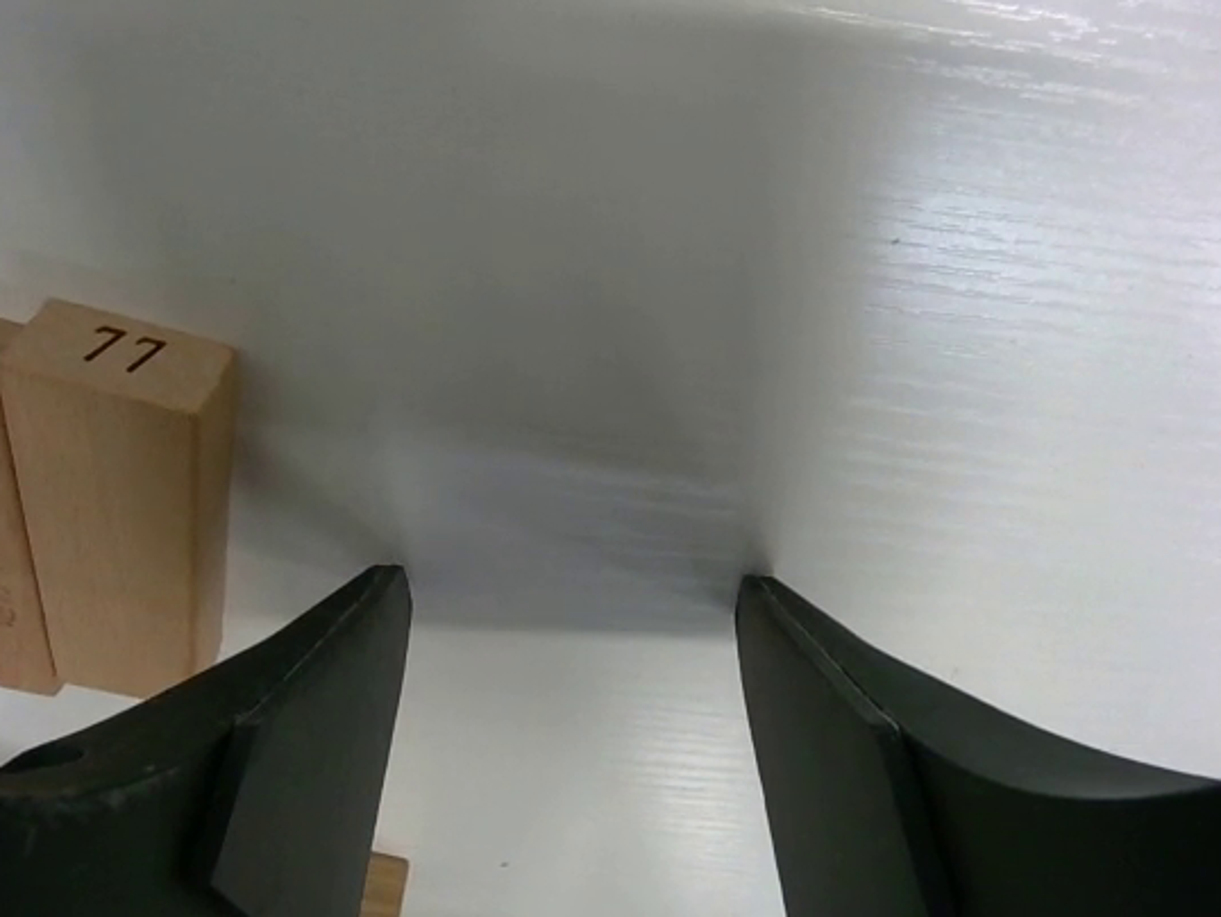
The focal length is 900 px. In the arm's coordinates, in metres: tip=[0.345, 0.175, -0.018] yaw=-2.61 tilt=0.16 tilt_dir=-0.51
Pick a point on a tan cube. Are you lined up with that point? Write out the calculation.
Tan cube: at (119, 402)
Spot straight below the gripper: (565, 590)
Gap right in the image ≈ -0.052 m
Gap up in the image ≈ 0.049 m
Image right, in the arm's axes = (cos(yaw), sin(yaw)) = (cos(-2.61), sin(-2.61)) = (-0.862, -0.507)
Image up, in the arm's axes = (-sin(yaw), cos(yaw)) = (0.507, -0.862)
Move = gap right * image right + gap up * image up = -0.052 * (-0.862, -0.507) + 0.049 * (0.507, -0.862) = (0.070, -0.016) m
New position = tip + move = (0.345, 0.175) + (0.070, -0.016) = (0.415, 0.159) m
Distance to move = sqrt(0.070^2 + (-0.016)^2) = 0.072 m
Lined up (within 0.02 m)? 0.072 >= 0.02, so no
